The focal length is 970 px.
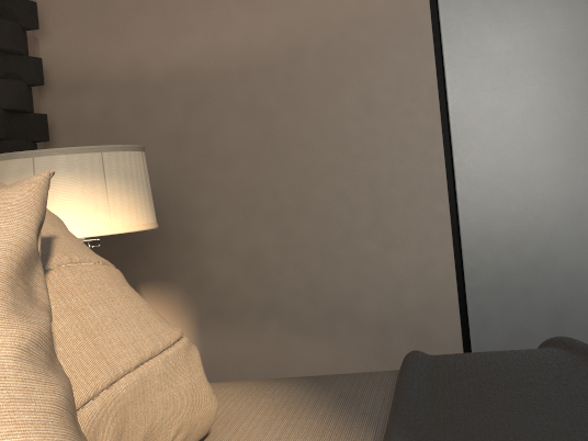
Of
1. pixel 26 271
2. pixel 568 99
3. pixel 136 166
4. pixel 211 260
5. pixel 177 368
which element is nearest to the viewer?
pixel 26 271

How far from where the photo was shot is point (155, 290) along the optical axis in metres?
3.66

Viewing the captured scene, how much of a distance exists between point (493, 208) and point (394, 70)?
62 centimetres

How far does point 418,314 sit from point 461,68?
0.91 metres

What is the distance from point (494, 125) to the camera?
3450 millimetres

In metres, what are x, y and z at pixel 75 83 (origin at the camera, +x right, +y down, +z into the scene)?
(-0.81, -0.51, 3.68)

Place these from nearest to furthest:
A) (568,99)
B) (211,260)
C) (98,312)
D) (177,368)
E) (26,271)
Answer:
(26,271) → (98,312) → (177,368) → (568,99) → (211,260)

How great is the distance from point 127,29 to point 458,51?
1.22 m

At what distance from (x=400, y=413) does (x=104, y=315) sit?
1.29 feet

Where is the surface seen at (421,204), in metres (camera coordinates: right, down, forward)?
(0.46, -0.06, 3.46)

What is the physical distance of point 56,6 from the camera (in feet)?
12.1

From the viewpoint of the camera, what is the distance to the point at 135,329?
3.80 ft

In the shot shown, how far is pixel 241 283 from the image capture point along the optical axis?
360 cm

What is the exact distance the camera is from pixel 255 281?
359 cm

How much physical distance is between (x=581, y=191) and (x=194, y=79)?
147cm

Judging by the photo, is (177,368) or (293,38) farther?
(293,38)

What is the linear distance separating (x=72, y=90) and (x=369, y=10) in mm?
1141

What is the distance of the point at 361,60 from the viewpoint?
137 inches

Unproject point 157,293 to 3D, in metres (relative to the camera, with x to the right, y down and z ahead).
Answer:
(-0.50, 0.27, 3.66)

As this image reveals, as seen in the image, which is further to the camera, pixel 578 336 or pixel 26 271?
pixel 578 336

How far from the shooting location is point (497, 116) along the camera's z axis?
11.3ft

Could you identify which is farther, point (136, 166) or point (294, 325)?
point (294, 325)

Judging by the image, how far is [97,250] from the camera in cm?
369
